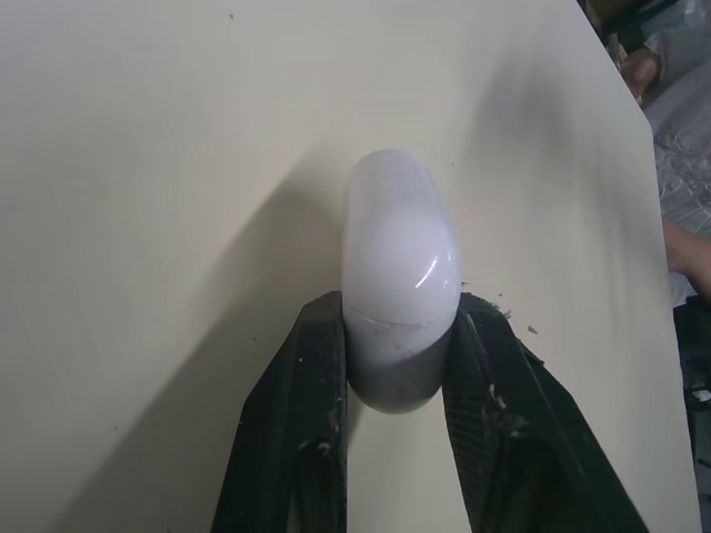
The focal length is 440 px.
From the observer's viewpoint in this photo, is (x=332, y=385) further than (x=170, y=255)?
No

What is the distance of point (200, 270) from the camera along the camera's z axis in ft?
0.32

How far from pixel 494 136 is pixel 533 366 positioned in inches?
7.30

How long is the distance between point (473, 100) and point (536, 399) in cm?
19.4

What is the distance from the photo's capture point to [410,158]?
0.09m

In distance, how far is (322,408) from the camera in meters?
0.06

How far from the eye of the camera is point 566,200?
0.26 metres

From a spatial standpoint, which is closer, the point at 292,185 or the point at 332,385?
the point at 332,385

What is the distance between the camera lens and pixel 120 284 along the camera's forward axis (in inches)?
3.35

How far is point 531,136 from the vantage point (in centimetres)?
25.8

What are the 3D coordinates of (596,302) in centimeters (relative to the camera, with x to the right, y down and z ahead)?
(13.0, 1.9, 23.5)

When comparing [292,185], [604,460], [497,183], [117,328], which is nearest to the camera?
[604,460]

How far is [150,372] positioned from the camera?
84 millimetres

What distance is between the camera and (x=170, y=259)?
0.09 metres

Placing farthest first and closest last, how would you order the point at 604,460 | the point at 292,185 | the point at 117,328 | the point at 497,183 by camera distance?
1. the point at 497,183
2. the point at 292,185
3. the point at 117,328
4. the point at 604,460

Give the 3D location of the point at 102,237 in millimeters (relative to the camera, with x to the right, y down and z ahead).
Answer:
(-50, -6, 86)

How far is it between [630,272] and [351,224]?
28.1 cm

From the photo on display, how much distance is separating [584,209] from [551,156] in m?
0.04

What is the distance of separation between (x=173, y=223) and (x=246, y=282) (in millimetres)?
21

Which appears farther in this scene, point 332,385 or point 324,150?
point 324,150

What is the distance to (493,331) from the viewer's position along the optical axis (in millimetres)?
72

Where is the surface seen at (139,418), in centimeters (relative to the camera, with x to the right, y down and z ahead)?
(-4.0, 2.8, 8.0)
